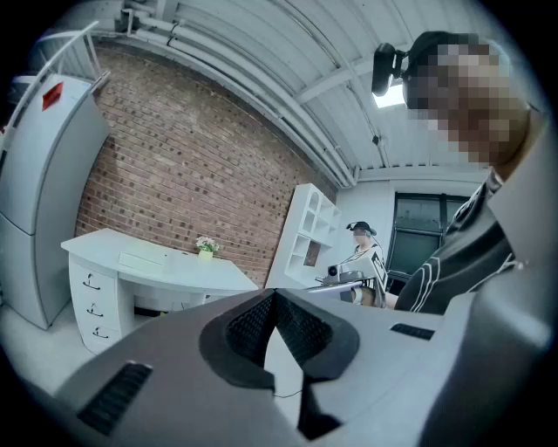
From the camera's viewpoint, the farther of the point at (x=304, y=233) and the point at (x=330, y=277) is the point at (x=304, y=233).
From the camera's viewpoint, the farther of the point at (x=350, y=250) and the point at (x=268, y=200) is the point at (x=350, y=250).
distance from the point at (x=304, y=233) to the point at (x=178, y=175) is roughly 1.52m
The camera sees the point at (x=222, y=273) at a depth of 0.92m.
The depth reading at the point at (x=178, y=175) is 1.00m.
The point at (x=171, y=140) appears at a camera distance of 0.90m.
